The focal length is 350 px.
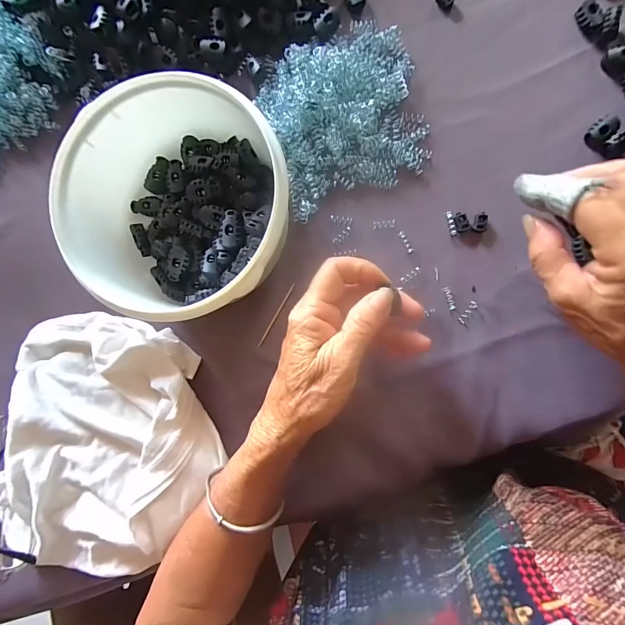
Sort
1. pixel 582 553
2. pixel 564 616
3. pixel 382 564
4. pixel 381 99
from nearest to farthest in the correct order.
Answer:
1. pixel 564 616
2. pixel 582 553
3. pixel 382 564
4. pixel 381 99

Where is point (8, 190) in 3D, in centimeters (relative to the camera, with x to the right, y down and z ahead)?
(-29.0, -11.6, 33.5)

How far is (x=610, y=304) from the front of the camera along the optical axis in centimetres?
19.6

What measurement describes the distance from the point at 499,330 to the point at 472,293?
35 mm

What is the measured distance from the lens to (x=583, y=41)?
0.888 ft

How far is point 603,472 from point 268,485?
0.323 metres

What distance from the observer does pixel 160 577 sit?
0.833 feet

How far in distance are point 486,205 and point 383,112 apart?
0.366 feet

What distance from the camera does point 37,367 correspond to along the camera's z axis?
292 millimetres

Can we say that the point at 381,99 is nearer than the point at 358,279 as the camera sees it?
No

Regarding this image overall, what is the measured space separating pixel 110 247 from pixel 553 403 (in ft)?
1.203

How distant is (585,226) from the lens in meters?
0.193

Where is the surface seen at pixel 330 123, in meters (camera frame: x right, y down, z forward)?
(0.015, -0.151, 0.280)

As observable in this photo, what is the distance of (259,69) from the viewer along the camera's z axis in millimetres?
289

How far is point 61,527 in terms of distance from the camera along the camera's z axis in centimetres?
29.1

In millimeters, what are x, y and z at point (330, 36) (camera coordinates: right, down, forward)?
(14, -222, 283)

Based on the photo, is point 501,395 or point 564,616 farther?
point 501,395

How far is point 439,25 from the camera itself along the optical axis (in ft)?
0.938

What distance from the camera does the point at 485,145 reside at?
0.909ft

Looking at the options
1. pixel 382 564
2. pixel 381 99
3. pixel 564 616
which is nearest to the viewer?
pixel 564 616

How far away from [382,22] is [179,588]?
1.513ft

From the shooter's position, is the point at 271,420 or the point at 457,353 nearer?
the point at 271,420

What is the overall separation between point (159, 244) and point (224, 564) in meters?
0.238
